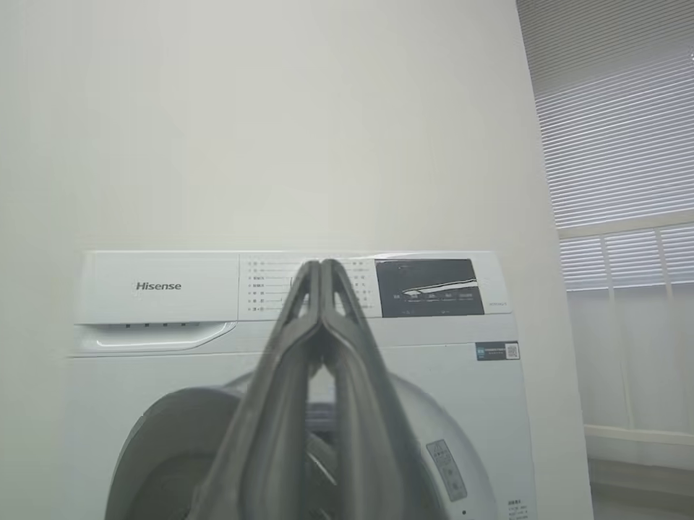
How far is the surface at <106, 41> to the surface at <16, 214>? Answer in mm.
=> roughly 637 millimeters
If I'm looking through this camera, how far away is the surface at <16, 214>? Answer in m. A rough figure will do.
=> roughly 0.94 meters
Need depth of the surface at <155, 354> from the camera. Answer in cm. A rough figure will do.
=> roughly 43 centimeters
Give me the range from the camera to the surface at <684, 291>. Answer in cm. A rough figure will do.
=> roughly 163 centimeters
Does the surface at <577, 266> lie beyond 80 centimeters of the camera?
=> yes
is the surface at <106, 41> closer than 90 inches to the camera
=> yes
